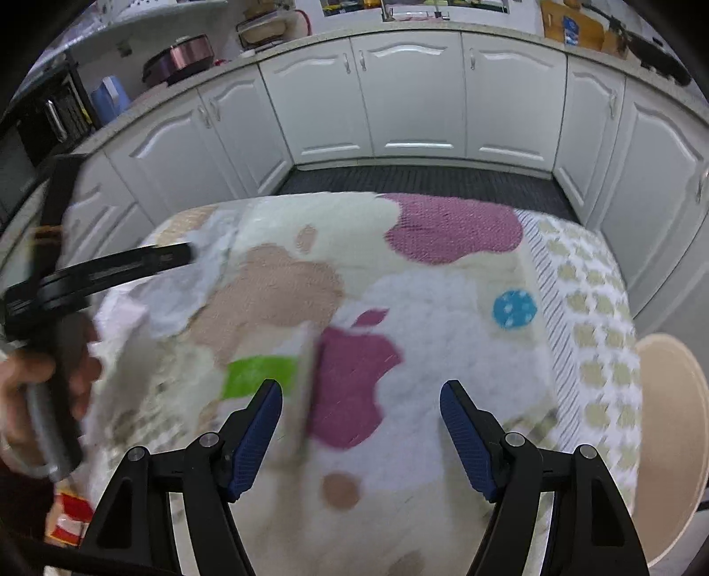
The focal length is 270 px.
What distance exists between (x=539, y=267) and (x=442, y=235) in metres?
0.078

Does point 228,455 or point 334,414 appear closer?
point 228,455

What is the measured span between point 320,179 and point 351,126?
0.324 metres

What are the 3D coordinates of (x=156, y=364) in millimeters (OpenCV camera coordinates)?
(-169, 42, 183)

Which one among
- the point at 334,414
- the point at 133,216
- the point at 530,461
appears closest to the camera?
the point at 530,461

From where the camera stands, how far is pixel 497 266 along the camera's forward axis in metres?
0.170

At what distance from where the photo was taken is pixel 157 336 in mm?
188

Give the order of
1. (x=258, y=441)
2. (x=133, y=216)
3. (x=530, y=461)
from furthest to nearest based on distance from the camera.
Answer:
(x=133, y=216), (x=258, y=441), (x=530, y=461)

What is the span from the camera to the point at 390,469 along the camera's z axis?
11.9cm

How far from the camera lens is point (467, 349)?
145 millimetres

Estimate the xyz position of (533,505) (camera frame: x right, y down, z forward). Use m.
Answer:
(0.044, 0.048, 0.045)

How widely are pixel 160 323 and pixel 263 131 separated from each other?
124.1 centimetres

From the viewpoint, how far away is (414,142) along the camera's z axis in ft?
3.604

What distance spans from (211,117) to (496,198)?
118.8 centimetres

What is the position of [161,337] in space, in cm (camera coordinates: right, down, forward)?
(-16.6, 2.0, 18.9)

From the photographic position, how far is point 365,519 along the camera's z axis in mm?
106

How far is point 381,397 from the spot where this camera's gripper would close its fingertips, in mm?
18

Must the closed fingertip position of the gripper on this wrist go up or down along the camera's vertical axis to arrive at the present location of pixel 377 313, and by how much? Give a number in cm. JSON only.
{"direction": "up", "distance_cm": 3.7}

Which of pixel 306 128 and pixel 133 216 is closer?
pixel 133 216

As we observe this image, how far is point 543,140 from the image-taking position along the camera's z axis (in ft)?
2.787

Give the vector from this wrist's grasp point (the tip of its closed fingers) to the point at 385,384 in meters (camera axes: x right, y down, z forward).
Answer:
(0.014, 0.001, 0.015)

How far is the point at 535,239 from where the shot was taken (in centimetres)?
17.5

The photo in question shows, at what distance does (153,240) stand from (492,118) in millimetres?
1303

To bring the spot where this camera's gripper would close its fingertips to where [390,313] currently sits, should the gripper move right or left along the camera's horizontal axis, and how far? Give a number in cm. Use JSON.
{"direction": "right", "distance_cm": 2.0}

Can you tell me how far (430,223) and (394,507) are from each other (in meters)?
0.197

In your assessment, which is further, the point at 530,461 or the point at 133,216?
the point at 133,216

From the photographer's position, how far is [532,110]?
2.457 feet
